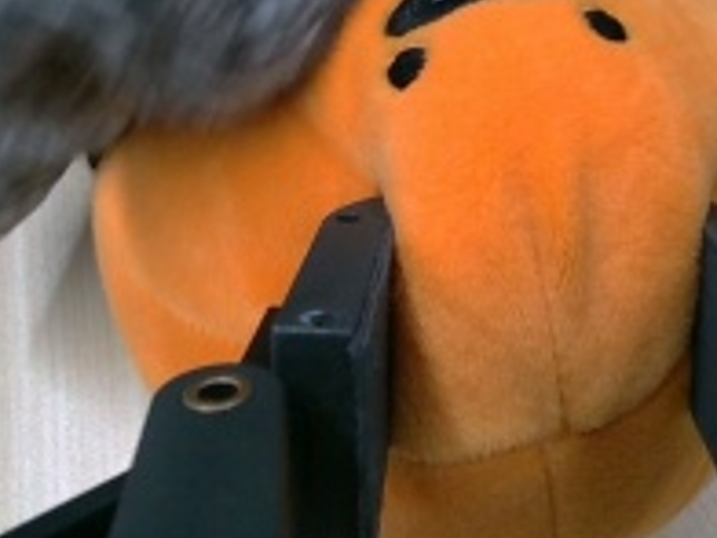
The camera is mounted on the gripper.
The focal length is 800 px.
### Determine whether the plush at (546, 107) is located at a distance greater than 0.06 m from the camera. True or false?
true

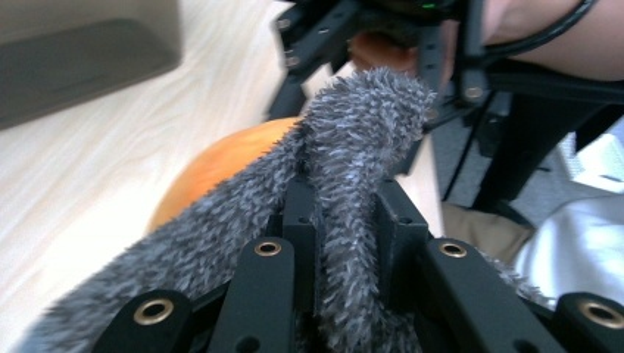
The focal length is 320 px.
### Determine whether the grey furry cloth at (346, 146) is located at a distance greater than 0.06 m from the camera. True or false?
true

